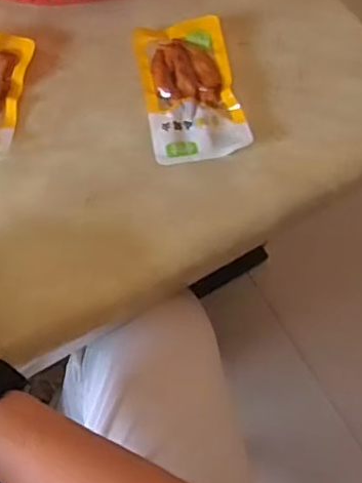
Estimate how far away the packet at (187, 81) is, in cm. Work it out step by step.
Endpoints: (179, 22), (208, 160)
Real size ~ 12.3 cm
Apparent size = sqrt((208 - 179)**2 + (160 - 22)**2) = 141 px
Focal length ~ 590 px
Distance = focal length * real size / apparent size = 590 * 12.3 / 141 = 51.5 cm
